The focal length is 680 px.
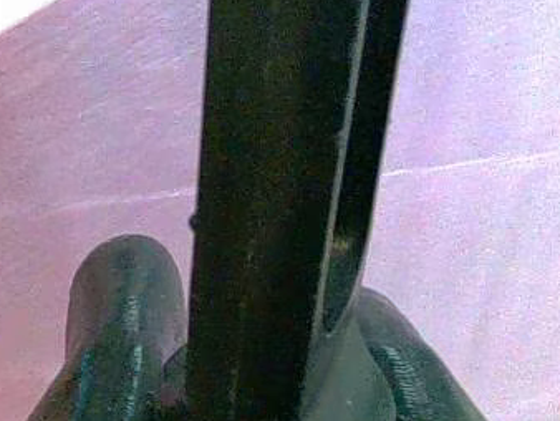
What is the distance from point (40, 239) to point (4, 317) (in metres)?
0.027

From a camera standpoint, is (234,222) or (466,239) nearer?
(234,222)

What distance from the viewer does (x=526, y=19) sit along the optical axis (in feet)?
0.980

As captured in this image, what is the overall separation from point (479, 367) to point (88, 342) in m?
0.351

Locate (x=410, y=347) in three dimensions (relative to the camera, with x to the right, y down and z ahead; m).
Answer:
(0.013, 0.014, 0.072)

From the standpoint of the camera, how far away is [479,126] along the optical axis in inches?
12.01

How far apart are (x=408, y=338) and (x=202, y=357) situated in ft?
0.092

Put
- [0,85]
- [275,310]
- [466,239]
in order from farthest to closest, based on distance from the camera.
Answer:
[466,239]
[0,85]
[275,310]

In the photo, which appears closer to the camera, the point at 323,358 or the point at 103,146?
the point at 323,358

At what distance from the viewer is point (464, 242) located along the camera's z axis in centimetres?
33.0

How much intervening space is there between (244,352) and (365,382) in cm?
1.6

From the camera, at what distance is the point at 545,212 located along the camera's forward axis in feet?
1.207

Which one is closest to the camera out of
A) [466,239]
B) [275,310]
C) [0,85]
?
[275,310]

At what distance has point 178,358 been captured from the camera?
6.2 centimetres

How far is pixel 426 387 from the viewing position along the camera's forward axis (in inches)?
2.62

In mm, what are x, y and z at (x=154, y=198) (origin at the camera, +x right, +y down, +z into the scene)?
(-40, -4, 214)

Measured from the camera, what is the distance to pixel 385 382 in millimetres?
65

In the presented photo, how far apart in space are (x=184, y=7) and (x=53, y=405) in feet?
0.521

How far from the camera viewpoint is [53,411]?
0.060 metres

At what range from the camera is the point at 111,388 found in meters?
0.061

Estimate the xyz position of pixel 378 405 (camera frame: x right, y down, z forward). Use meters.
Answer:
(0.009, 0.018, 0.062)

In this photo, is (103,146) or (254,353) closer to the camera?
(254,353)
